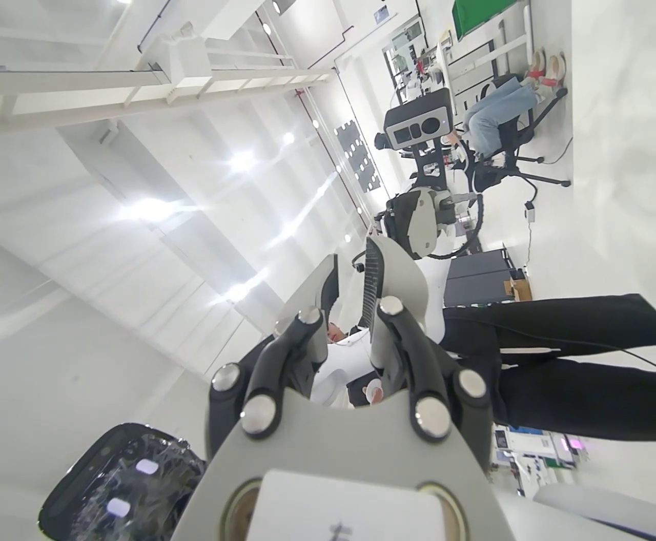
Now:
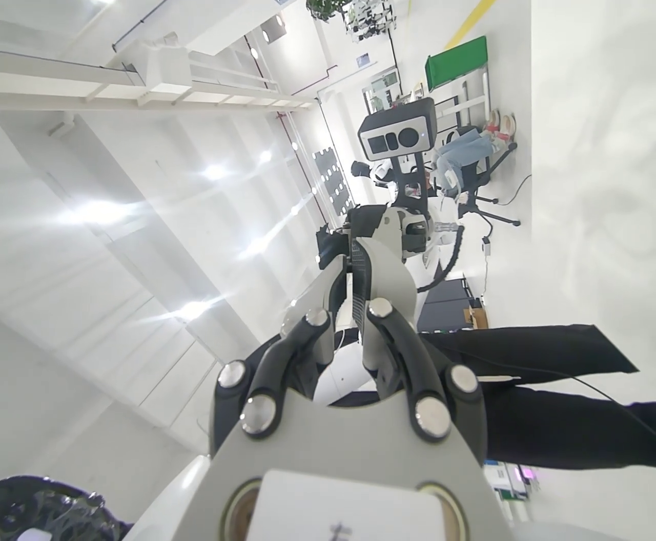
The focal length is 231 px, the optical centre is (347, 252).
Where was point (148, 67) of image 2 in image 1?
[171, 63]
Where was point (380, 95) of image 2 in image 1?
[403, 52]
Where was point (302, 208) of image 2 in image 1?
[328, 188]
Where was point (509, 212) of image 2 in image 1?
[557, 172]
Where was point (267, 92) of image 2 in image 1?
[283, 70]
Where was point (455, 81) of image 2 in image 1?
[490, 22]
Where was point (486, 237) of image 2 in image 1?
[529, 202]
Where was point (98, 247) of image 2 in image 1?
[154, 241]
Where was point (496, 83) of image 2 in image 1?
[541, 16]
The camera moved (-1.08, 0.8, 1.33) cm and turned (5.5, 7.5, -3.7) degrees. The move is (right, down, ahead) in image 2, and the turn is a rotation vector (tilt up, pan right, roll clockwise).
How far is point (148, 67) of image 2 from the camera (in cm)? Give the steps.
Match in image 1: (171, 63)
Lens distortion: small
With the camera's turn undone = (171, 63) rotated by (-5.5, -7.5, 3.7) degrees = (147, 68)
Shift in x = 147 - 148 = -1 px, too small to triangulate
Estimated depth ≈ 374.8 cm
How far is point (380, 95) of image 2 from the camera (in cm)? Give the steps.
Match in image 1: (403, 52)
Lens distortion: small
With the camera's turn undone = (403, 52) rotated by (-5.5, -7.5, 3.7) degrees = (380, 95)
Shift in x = 380 - 380 = 0 px, too small to triangulate
Estimated depth ≈ 581.6 cm
